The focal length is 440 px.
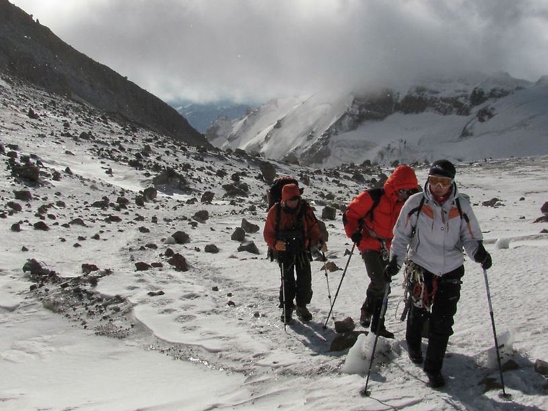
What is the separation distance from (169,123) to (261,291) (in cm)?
5662

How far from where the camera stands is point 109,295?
6.38 metres

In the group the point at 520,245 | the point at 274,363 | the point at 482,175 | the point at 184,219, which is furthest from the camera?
the point at 482,175

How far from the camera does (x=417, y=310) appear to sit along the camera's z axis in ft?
12.5

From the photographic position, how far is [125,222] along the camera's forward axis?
13.4 metres

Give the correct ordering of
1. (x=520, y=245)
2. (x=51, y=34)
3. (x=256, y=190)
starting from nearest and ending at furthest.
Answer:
(x=520, y=245)
(x=256, y=190)
(x=51, y=34)

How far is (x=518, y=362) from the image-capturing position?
3584 millimetres

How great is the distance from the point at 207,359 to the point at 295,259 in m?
1.57

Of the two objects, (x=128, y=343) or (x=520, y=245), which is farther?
(x=520, y=245)

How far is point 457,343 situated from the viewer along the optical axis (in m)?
4.21

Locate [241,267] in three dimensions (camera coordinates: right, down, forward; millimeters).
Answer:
(-645, 1237, 8782)

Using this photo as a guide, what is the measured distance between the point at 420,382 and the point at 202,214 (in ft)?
38.4

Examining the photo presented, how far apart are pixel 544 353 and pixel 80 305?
18.5ft

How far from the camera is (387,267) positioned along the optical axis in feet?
12.1

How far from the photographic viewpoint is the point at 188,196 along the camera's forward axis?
2034 cm

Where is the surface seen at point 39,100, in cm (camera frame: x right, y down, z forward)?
(-1865, -836, 3491)

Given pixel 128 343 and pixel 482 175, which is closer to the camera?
pixel 128 343

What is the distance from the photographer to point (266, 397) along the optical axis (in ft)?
12.2

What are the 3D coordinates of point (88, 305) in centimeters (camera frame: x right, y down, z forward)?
(-264, 142, 622)

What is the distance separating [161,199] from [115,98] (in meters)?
39.6

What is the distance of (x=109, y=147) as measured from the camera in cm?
2685

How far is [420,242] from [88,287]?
5095 millimetres

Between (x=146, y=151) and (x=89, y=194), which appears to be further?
(x=146, y=151)
